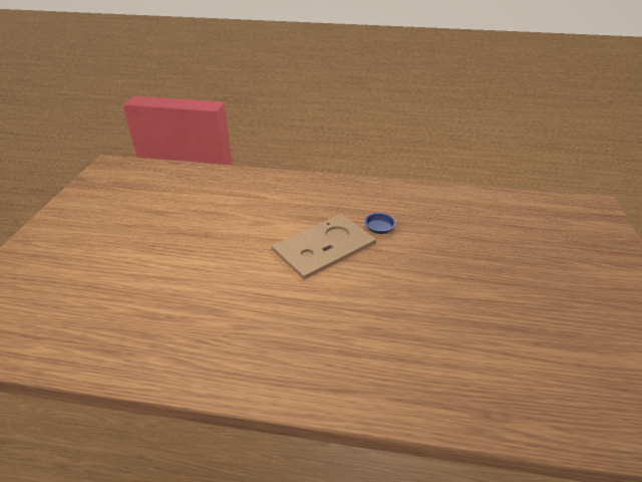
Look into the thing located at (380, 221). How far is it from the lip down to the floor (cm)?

1.0

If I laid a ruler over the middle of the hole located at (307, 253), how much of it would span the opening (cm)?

2.4

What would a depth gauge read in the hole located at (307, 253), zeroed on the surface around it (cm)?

0.7

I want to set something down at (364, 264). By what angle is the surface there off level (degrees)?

0

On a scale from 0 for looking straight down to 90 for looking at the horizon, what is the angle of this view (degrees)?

51

